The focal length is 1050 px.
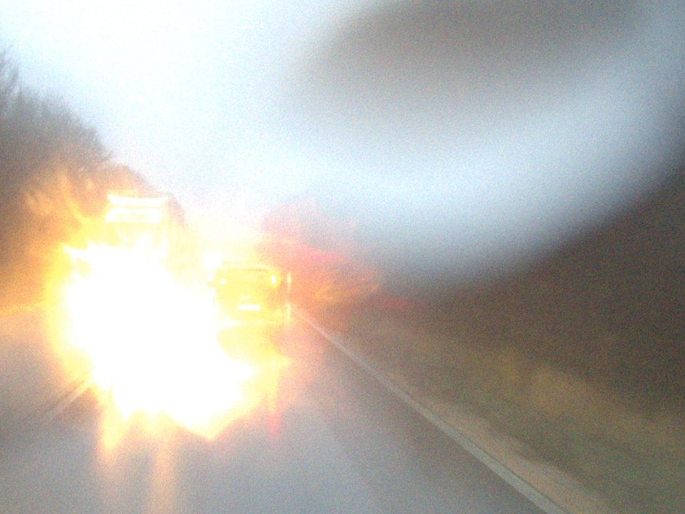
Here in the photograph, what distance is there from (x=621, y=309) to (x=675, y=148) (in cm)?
303

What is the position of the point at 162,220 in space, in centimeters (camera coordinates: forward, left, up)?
(4081, 707, 138)

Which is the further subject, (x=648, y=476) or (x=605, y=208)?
(x=605, y=208)

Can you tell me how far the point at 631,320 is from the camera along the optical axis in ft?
62.2

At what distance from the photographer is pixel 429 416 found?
35.2 feet

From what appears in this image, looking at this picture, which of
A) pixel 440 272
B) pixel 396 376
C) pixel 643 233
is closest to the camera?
pixel 396 376

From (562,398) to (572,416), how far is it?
2.20ft

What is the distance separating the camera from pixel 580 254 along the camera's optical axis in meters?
23.3

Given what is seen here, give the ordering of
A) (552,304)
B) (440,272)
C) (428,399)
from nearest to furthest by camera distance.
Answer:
(428,399) < (552,304) < (440,272)

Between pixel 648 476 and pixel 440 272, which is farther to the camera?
pixel 440 272

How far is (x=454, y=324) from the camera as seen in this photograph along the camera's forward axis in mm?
25782

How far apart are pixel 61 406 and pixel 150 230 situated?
30.3 m

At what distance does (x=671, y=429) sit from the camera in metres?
9.72

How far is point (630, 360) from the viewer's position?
21624 mm

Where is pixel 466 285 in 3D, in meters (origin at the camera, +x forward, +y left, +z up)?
(32.44, -3.77, -0.84)

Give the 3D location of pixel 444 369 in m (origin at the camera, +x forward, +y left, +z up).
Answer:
(14.95, -1.43, -1.51)

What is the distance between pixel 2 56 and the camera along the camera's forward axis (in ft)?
117

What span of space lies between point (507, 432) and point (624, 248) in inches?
435

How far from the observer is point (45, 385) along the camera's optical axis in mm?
12385

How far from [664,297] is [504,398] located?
773cm

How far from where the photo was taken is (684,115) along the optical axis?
1975 cm

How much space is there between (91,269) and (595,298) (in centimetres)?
3318

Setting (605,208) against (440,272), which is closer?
(605,208)
